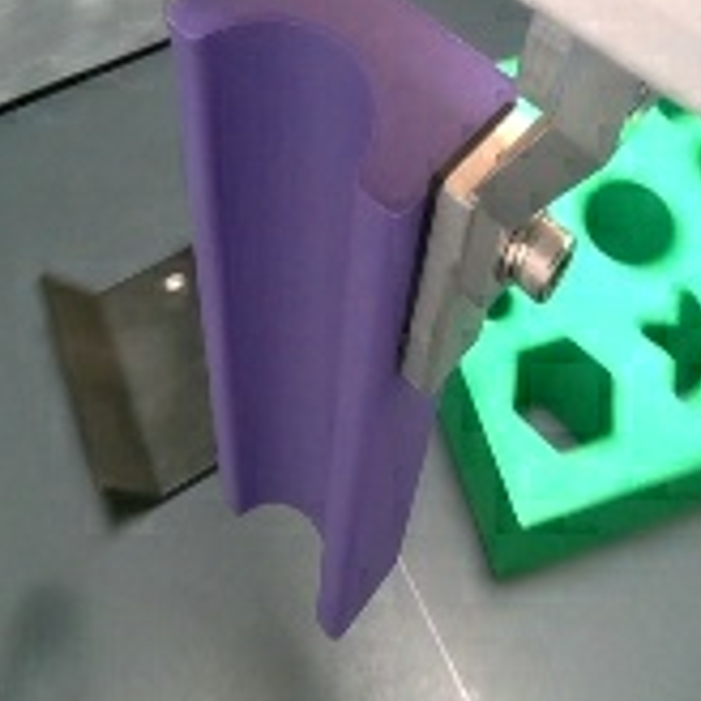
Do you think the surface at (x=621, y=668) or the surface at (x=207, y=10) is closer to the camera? The surface at (x=207, y=10)
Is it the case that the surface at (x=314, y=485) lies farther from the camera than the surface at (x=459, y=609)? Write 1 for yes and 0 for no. 0
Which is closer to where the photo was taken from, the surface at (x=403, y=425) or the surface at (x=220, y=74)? The surface at (x=220, y=74)
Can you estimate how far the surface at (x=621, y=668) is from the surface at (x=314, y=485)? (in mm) 182 millimeters
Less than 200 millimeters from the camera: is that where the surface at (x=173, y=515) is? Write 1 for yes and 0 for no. 0
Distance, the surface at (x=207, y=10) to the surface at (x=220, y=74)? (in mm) 10 millimeters
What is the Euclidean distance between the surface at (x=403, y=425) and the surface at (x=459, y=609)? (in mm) 190 millimeters
